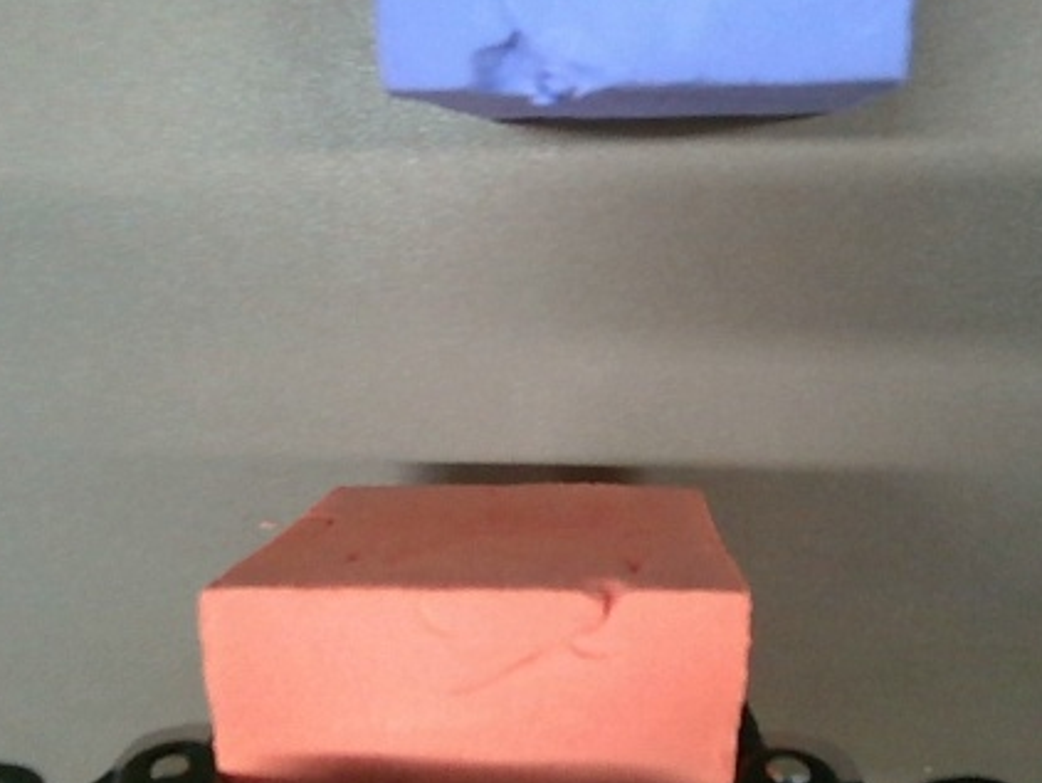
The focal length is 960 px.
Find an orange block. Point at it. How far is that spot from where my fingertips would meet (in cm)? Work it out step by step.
Where the fingertips would meet: pixel (505, 715), depth ≈ 16.4 cm
Orange block: pixel (477, 687), depth ≈ 10.7 cm
Forward = object depth - fingertip depth = 10.7 - 16.4 = -5.7 cm
Right of the fingertips ≈ 0.0 cm
Down from the fingertips ≈ -2.5 cm
Straight-line distance = √(forward² + right² + down²) = √((-5.7)² + 0.0² + (-2.5)²) = 6.2 cm
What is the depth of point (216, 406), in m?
0.187
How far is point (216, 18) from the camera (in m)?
0.173
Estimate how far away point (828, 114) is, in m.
0.162
